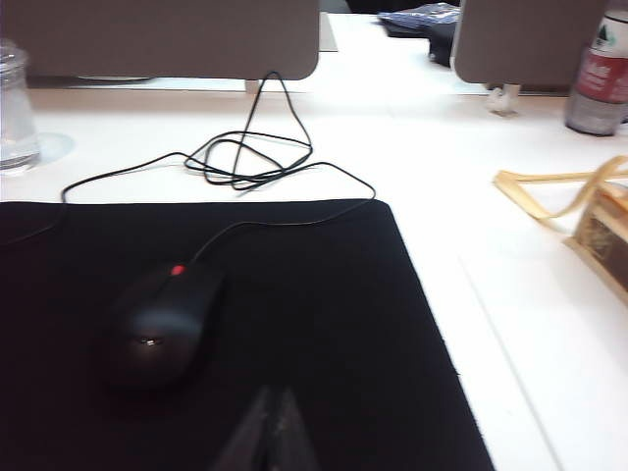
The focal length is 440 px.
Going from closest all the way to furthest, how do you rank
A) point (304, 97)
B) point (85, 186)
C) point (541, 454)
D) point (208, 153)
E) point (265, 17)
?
point (541, 454)
point (85, 186)
point (208, 153)
point (265, 17)
point (304, 97)

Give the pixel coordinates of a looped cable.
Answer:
(245,162)

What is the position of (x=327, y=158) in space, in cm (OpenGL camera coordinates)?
(0.9, 8.5, -50.1)

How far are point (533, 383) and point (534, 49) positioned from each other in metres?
0.562

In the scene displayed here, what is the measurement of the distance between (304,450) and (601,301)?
1.025ft

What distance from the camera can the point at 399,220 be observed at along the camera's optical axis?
0.400 m

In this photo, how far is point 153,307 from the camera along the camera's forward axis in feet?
0.849

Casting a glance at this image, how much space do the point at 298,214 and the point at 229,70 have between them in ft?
1.199

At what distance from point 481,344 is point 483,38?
1.708 feet

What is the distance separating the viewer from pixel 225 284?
30.6cm

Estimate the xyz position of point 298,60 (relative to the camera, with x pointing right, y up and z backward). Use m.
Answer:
(-0.030, 0.254, -0.654)

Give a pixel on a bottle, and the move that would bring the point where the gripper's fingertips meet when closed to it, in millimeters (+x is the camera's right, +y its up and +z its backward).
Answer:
[601,74], offset (348, 230, -444)

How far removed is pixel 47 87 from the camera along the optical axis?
676 mm

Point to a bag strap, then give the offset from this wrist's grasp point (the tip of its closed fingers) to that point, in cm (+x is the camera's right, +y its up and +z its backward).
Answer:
(527, 197), offset (21.0, 7.2, -33.9)

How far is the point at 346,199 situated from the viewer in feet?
1.378

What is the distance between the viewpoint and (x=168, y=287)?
0.276 m

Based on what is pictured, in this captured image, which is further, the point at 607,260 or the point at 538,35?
the point at 538,35

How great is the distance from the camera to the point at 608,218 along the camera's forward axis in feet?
1.091

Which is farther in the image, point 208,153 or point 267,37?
point 267,37

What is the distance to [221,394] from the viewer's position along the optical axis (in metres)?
0.243
